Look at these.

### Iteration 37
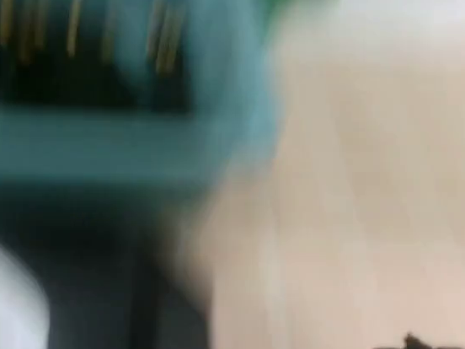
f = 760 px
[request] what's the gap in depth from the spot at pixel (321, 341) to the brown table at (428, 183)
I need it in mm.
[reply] From the viewpoint, the brown table at (428, 183) is farther than the spot at pixel (321, 341) by approximately 118 mm.
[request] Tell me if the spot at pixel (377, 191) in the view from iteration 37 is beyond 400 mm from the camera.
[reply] Yes

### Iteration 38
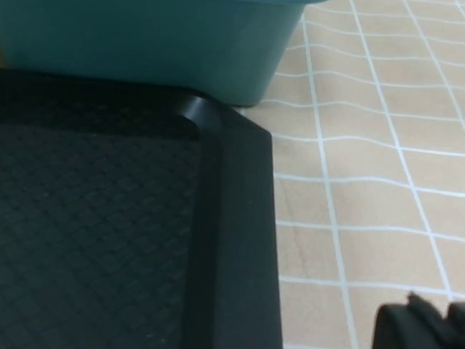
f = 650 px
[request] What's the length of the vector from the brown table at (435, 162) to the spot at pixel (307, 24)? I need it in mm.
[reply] The segment joining the brown table at (435, 162) and the spot at pixel (307, 24) has a length of 182 mm.
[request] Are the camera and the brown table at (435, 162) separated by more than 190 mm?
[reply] Yes
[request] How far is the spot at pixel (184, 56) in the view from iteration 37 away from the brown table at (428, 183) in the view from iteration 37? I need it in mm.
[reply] Measured in 3D, the distance from the spot at pixel (184, 56) in the view from iteration 37 to the brown table at (428, 183) in the view from iteration 37 is 202 mm.
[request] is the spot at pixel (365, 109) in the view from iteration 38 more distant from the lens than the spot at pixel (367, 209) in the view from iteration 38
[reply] Yes
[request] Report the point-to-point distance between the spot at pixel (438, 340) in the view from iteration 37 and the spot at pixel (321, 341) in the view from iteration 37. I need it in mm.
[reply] The distance from the spot at pixel (438, 340) in the view from iteration 37 to the spot at pixel (321, 341) in the view from iteration 37 is 62 mm.
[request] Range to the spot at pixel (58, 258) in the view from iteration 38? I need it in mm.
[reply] Looking through the camera, the spot at pixel (58, 258) in the view from iteration 38 is about 302 mm away.
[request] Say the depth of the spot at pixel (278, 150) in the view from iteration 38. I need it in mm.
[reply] The spot at pixel (278, 150) in the view from iteration 38 appears at a camera distance of 399 mm.
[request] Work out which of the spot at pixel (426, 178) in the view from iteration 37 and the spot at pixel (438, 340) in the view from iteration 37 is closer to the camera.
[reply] Checking the spot at pixel (426, 178) in the view from iteration 37 against the spot at pixel (438, 340) in the view from iteration 37, the one with less depth is the spot at pixel (438, 340) in the view from iteration 37.
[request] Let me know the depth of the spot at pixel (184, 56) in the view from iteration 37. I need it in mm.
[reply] The spot at pixel (184, 56) in the view from iteration 37 has a depth from the camera of 590 mm.
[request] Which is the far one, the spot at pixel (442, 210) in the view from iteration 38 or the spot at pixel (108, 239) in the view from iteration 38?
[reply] Of the spot at pixel (442, 210) in the view from iteration 38 and the spot at pixel (108, 239) in the view from iteration 38, the more remote from the camera is the spot at pixel (442, 210) in the view from iteration 38.
